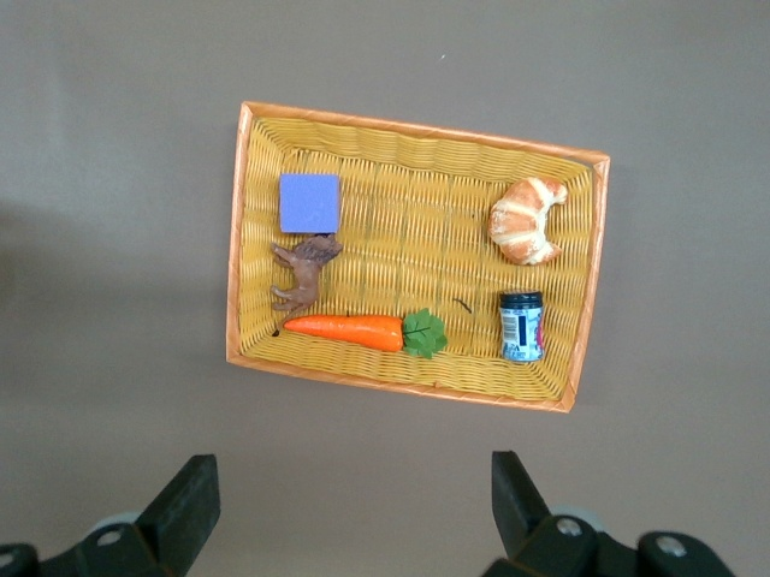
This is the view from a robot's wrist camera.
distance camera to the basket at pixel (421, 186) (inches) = 21.4
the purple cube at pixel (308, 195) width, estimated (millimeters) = 60
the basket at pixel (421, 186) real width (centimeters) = 38.8
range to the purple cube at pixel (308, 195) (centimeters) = 48.2
